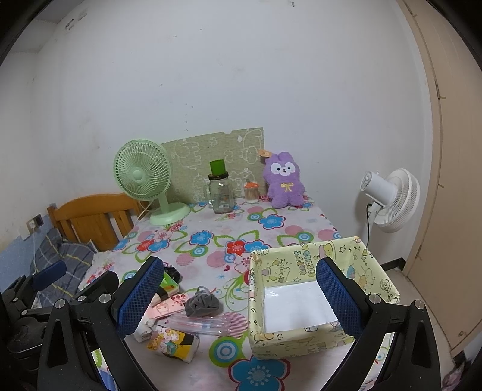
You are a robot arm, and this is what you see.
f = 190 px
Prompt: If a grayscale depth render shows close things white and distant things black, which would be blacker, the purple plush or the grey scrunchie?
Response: the purple plush

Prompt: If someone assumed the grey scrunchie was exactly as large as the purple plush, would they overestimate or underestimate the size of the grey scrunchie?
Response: overestimate

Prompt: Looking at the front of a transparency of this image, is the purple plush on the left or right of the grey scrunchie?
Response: right

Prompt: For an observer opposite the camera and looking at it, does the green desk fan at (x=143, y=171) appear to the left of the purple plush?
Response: no

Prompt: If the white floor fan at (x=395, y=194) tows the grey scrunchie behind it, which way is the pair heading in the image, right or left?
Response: right

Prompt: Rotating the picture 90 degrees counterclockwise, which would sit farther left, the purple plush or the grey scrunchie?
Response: the purple plush

